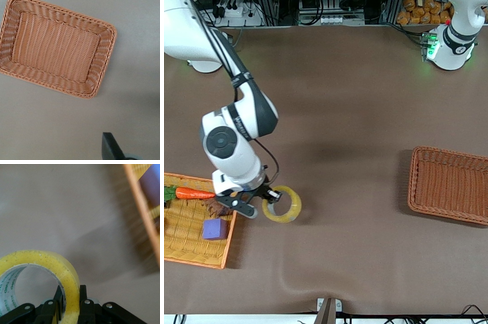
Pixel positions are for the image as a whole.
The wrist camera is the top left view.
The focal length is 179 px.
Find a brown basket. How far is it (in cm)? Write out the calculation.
Position in the image: (7, 36)
Endpoints: (0, 30), (107, 64)
Size in the image = √((107 − 0)² + (64 − 30)²) = 112 px
Physical size ≈ 34.7 cm
Distance = focal length × physical size ÷ size in the image = 179 × 34.7 ÷ 112 = 55.5 cm
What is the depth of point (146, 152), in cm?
67.9
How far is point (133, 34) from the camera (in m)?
0.598
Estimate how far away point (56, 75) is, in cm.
62.5
